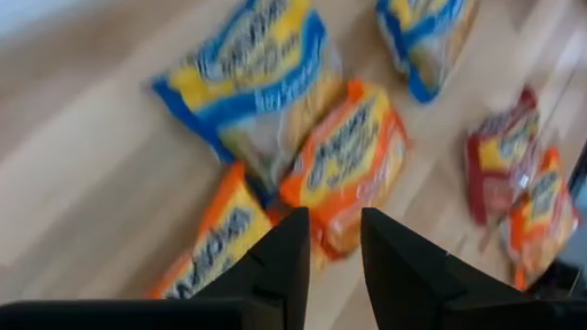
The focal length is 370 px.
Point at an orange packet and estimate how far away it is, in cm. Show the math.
Position in the image: (339, 181)
Edge pixels: (314, 224), (387, 97)
Size in the image = √((387 − 314)² + (224 − 97)²) = 146 px
True size ≈ 11.7 cm
Distance = focal length × true size ÷ size in the image = 370 × 11.7 ÷ 146 = 29.7 cm
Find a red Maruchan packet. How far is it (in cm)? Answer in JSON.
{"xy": [501, 143], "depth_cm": 37.7}
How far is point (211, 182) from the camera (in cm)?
26.5
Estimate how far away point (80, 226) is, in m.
0.222
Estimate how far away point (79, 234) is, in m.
0.222
